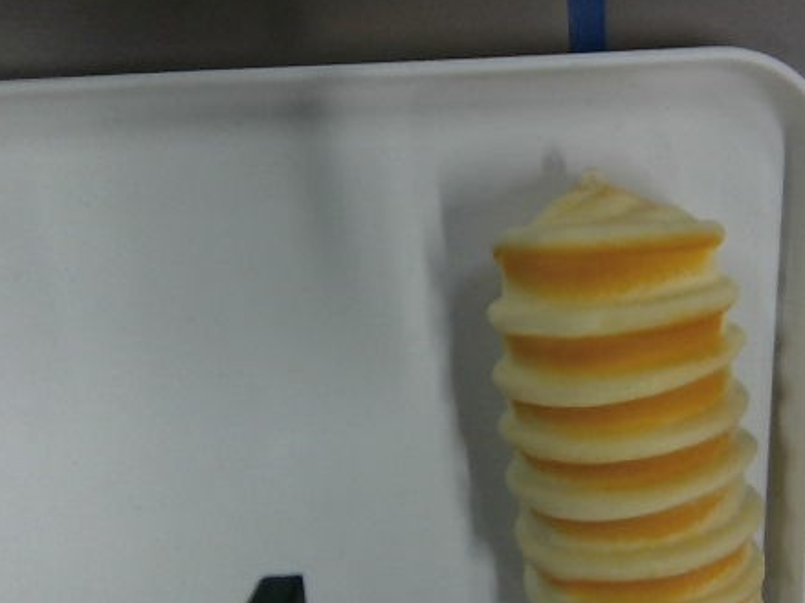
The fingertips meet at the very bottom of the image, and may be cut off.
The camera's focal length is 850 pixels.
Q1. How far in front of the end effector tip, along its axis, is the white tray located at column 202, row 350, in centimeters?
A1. About 8.3 centimeters.

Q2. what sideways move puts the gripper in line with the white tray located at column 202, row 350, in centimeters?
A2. Left 9.5 centimeters.

